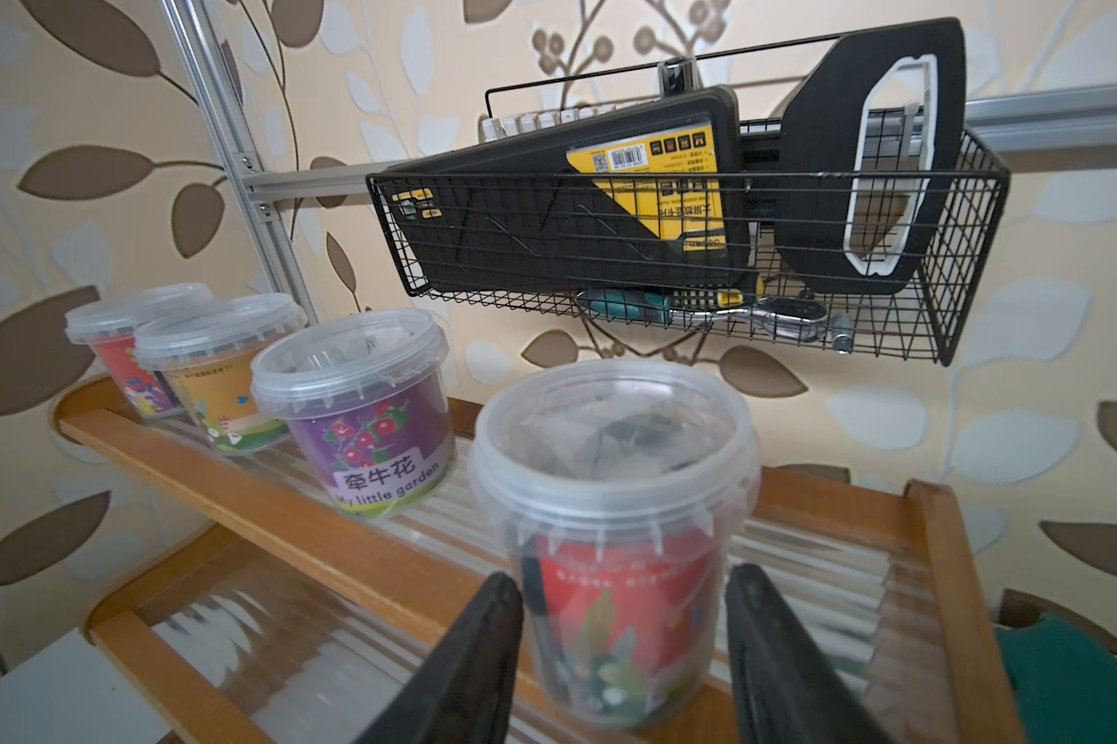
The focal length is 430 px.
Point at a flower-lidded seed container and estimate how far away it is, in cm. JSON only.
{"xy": [347, 377], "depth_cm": 15.3}
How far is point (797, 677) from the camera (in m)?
0.064
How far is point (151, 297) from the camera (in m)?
0.288
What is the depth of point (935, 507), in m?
0.137
